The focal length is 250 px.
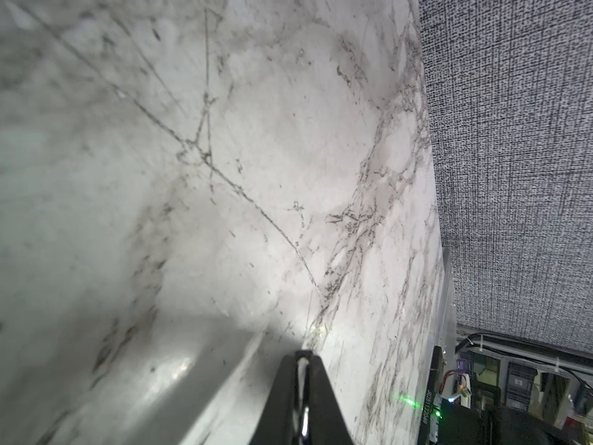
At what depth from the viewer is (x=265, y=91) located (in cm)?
10.6

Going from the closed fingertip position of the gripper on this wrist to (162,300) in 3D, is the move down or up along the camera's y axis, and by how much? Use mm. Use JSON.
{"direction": "up", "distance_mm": 31}

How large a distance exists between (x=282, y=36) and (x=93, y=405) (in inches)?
5.47

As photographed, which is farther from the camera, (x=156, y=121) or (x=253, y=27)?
(x=253, y=27)

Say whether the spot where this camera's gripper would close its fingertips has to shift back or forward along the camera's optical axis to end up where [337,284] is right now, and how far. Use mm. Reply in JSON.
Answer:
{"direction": "forward", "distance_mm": 64}

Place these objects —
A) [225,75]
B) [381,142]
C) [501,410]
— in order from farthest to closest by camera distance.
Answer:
1. [501,410]
2. [381,142]
3. [225,75]

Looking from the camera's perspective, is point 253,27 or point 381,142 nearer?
point 253,27

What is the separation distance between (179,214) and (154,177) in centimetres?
1.2

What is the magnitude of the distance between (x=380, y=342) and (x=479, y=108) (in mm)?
366

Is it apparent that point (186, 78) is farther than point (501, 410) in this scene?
No

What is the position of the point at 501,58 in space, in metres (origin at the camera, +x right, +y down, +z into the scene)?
(0.274, -0.206, 0.333)

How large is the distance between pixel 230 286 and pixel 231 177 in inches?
1.50

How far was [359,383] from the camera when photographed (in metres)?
0.18

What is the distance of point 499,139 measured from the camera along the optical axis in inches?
15.18

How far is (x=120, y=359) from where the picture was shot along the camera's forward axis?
6.6 centimetres

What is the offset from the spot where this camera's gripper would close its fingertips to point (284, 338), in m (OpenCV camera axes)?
(-0.006, -0.001, 0.025)

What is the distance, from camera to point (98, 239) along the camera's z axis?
0.06 m

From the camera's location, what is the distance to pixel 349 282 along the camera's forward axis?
0.557 feet

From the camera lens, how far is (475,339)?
64.0 centimetres

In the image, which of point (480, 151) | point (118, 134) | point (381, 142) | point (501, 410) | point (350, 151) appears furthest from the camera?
point (480, 151)

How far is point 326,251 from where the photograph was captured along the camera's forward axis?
14.6 cm

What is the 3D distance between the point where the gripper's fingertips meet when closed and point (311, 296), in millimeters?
46

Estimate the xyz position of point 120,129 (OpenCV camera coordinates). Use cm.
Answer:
(-4.6, -2.3, 6.6)

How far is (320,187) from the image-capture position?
0.457 ft

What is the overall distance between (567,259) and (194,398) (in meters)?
0.63

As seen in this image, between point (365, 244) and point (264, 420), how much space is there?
5.72 inches

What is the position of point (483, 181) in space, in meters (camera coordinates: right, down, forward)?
(0.328, -0.068, 0.432)
